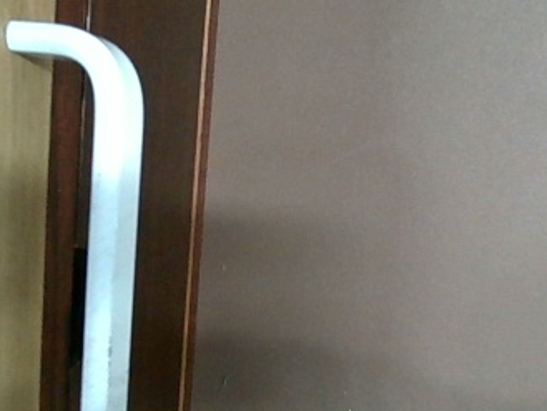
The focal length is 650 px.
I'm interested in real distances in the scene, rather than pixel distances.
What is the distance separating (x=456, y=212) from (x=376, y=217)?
0.036 metres

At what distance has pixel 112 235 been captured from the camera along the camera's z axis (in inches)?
6.08

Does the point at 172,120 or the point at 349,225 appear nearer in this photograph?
the point at 172,120

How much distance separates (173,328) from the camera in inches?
11.61

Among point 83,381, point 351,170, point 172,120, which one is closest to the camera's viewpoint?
point 83,381

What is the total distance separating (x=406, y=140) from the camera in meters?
0.289

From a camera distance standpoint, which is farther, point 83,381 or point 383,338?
point 383,338

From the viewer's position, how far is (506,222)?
0.280 m

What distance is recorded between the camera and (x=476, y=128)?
0.923 ft

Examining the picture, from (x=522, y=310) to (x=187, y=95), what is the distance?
0.177 meters

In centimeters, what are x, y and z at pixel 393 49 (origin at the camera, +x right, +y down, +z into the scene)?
(5.4, -7.0, 28.9)

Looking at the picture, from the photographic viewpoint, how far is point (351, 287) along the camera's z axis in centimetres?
30.0

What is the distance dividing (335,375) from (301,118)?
12.2 cm

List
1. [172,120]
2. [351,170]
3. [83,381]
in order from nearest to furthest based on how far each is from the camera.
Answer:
[83,381]
[172,120]
[351,170]

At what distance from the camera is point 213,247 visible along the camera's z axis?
1.040 ft

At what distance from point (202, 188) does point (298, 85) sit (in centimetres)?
6.7

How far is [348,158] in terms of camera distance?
29.7 cm

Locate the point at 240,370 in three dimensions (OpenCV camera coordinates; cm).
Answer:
(-1.6, 8.1, 31.7)

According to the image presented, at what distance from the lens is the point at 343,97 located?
0.296m

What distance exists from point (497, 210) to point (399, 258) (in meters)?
0.049

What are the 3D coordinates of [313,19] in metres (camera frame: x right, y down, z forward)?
(0.019, -0.085, 0.297)

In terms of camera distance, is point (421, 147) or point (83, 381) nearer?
point (83, 381)

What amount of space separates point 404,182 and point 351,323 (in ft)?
0.232
